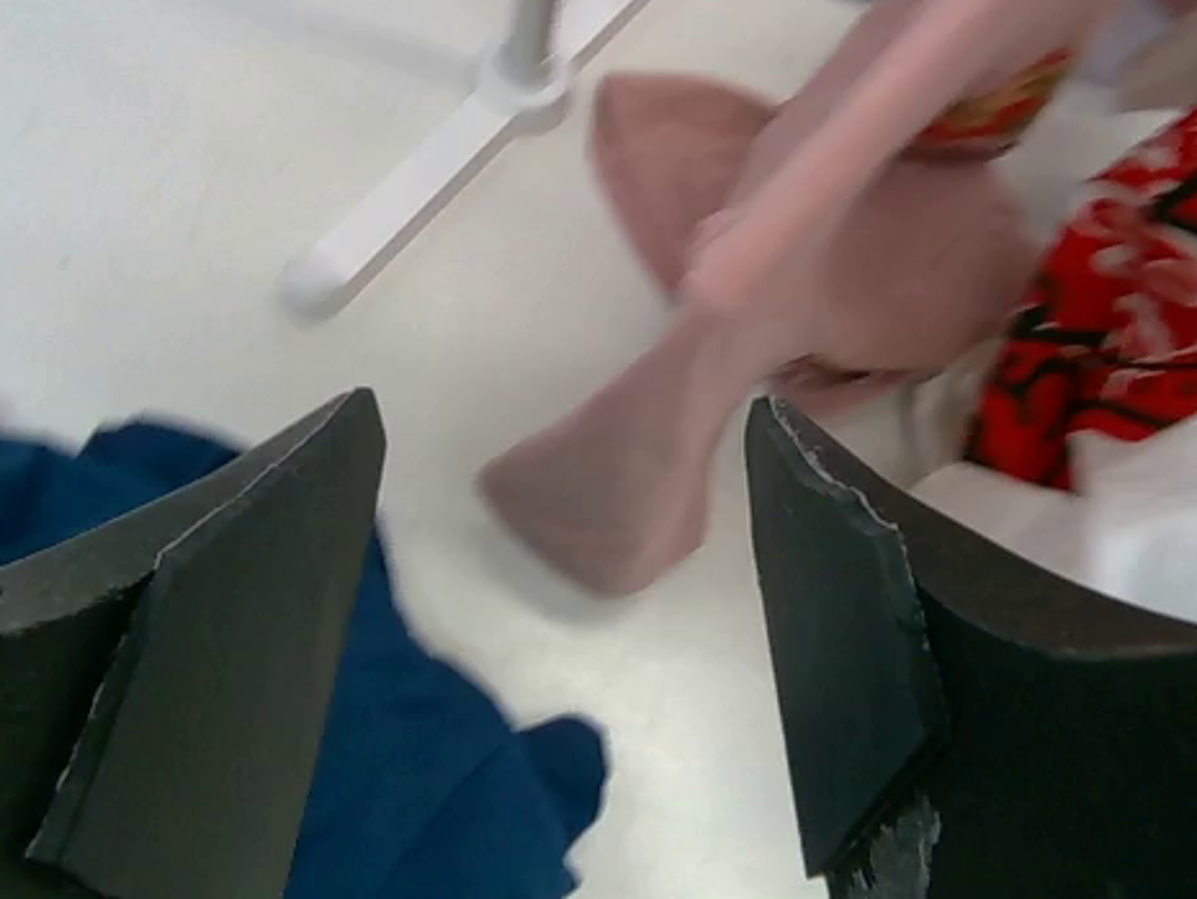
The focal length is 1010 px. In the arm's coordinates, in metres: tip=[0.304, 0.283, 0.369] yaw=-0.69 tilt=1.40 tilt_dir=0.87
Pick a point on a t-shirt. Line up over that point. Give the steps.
T-shirt: at (423, 781)
Where the gripper would land: (524, 722)
Error right in the picture ≈ -0.036 m
Error up in the picture ≈ -0.031 m
Picture right, in the arm's axes = (cos(yaw), sin(yaw)) = (cos(-0.69), sin(-0.69)) = (0.771, -0.637)
Picture up, in the arm's axes = (-sin(yaw), cos(yaw)) = (0.637, 0.771)
Move = error right × picture right + error up × picture up = -0.036 × (0.771, -0.637) + (-0.031) × (0.637, 0.771) = (-0.048, -0.001) m
New position = tip + move = (0.304, 0.283) + (-0.048, -0.001) = (0.256, 0.282) m
Length of the move = √((-0.048)² + (-0.001)²) = 0.048 m
Lined up to begin with (within 0.02 m)? 0.048 ≥ 0.02, so no
